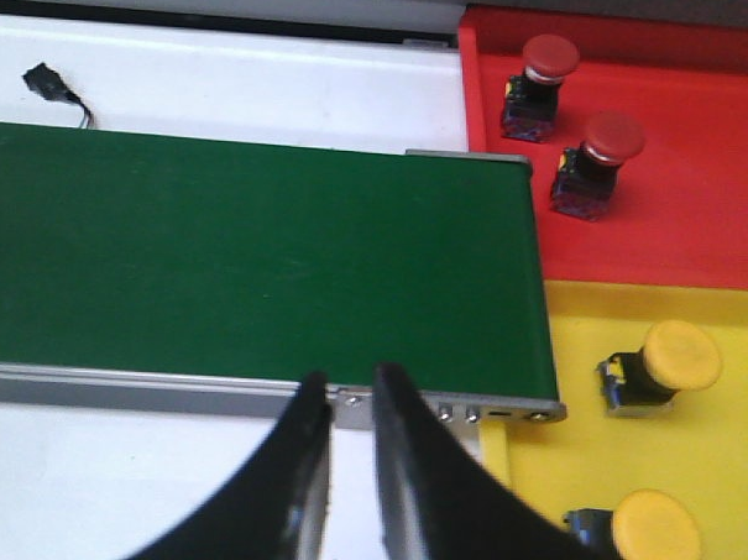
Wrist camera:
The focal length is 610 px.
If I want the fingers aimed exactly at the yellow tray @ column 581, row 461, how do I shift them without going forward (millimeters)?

Right 128 mm, down 165 mm

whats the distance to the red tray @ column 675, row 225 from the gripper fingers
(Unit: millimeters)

397 mm

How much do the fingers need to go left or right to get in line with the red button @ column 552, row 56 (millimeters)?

Right 130 mm

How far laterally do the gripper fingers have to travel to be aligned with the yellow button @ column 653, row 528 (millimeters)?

Right 127 mm

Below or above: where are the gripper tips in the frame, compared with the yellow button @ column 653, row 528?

Above

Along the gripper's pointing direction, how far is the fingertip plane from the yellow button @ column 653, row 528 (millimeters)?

107 mm

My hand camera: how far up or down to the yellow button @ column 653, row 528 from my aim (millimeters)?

Down 133 mm

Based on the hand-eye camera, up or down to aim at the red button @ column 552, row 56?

Up

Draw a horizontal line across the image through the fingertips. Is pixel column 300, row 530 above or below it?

Below

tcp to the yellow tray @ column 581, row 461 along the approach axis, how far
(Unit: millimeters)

188 mm

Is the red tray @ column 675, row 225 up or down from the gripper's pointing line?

Down

